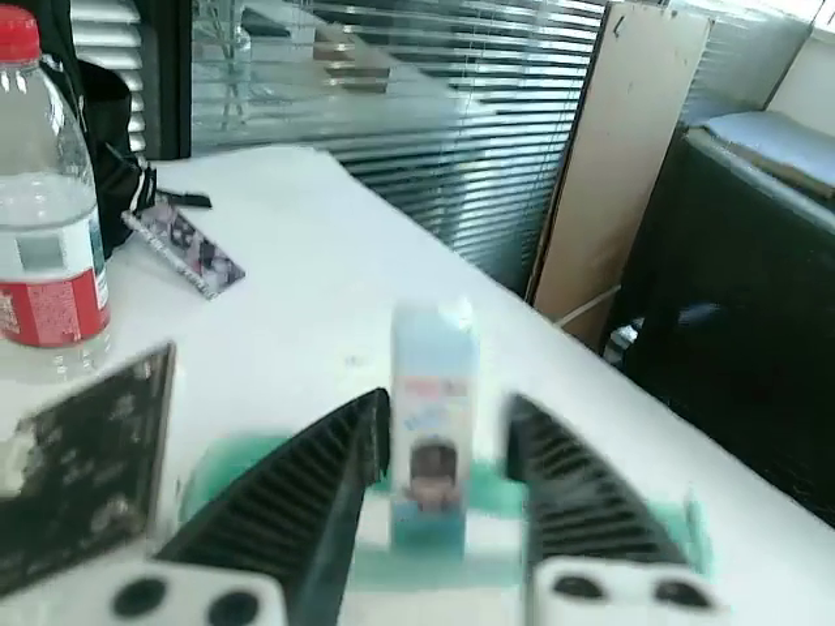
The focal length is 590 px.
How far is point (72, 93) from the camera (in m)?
0.374
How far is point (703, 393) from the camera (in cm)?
63.7
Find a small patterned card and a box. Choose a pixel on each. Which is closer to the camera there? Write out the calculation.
Small patterned card: pixel (189, 249), depth ≈ 48.1 cm
Box: pixel (433, 437), depth ≈ 12.8 cm
Depths: 12.8 < 48.1
Closer to the camera: box
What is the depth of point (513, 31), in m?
0.941
